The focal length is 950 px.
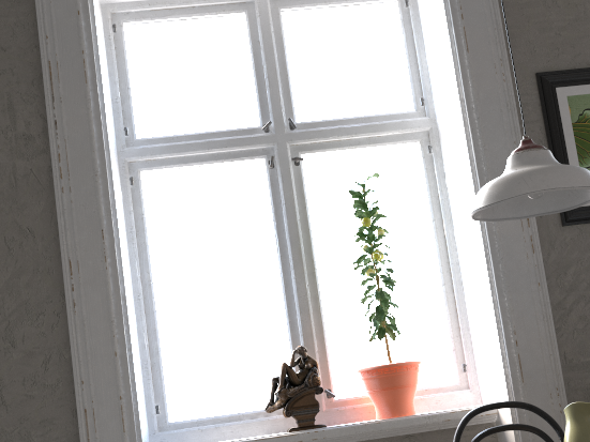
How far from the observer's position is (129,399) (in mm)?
3335

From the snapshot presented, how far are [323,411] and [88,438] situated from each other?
0.97m

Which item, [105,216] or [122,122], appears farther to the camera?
[122,122]

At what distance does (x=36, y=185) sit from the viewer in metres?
3.49

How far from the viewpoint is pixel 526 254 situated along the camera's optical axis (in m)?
3.56

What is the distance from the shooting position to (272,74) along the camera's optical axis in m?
4.05

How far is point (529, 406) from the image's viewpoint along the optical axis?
3.28 metres

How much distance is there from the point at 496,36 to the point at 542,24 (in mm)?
216

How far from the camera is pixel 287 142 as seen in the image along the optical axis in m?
3.99

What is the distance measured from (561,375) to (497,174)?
0.79m

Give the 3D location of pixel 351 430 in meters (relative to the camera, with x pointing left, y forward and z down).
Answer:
(-0.22, 3.56, 0.80)

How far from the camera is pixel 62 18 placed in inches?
142

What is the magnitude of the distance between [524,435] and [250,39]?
6.53 ft

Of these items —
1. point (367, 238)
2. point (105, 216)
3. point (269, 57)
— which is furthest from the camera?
point (269, 57)

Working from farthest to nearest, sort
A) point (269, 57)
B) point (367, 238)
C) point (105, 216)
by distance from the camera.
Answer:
1. point (269, 57)
2. point (367, 238)
3. point (105, 216)

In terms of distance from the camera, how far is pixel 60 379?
335 centimetres

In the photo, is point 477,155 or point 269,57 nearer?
point 477,155

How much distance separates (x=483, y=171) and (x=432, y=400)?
952mm

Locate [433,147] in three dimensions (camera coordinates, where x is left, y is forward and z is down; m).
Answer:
(-0.59, 4.04, -0.31)

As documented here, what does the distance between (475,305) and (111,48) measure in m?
1.84

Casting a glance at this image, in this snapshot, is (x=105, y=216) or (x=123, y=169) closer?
(x=105, y=216)

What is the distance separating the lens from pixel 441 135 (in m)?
4.00

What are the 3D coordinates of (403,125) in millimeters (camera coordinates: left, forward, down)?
(-460, 4048, -402)
